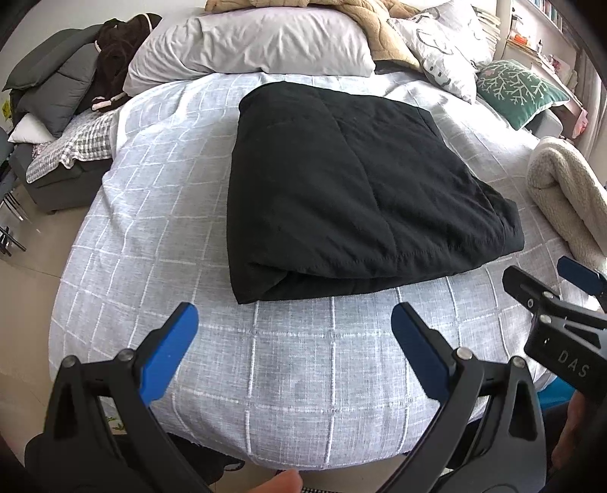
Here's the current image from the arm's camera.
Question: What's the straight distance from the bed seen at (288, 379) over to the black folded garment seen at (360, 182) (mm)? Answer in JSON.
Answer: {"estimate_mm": 179}

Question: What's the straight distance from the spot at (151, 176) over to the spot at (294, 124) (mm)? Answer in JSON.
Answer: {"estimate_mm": 292}

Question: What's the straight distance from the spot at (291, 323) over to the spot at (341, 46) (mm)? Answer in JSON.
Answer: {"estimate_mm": 653}

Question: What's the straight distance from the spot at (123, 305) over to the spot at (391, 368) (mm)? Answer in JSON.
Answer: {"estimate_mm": 309}

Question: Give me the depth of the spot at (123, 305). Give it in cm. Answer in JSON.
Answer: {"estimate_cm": 22.5}

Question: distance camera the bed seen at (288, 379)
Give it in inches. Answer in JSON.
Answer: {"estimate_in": 7.0}

